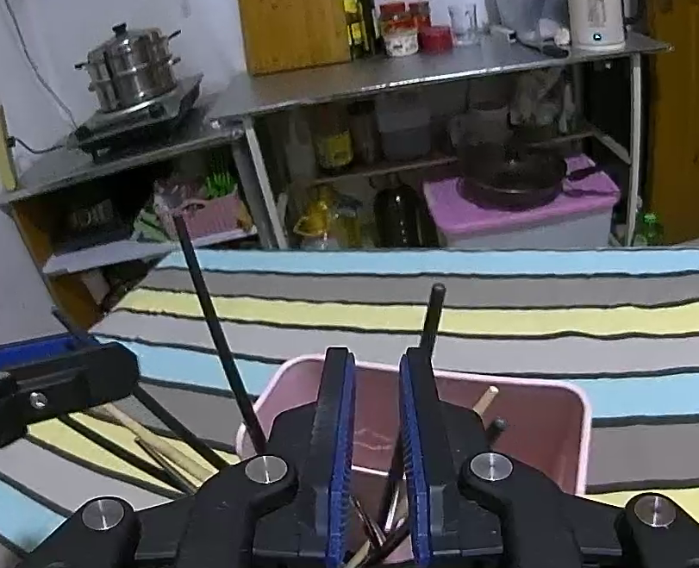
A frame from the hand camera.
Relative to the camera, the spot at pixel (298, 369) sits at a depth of 26.7 centimetres.
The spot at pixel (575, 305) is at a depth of 45.8 centimetres.
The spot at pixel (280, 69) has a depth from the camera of 148.0 centimetres.
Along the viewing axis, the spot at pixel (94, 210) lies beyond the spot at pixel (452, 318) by 91.4 centimetres.
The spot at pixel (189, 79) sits 140.3 centimetres from the camera.
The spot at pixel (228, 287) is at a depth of 60.3 centimetres.
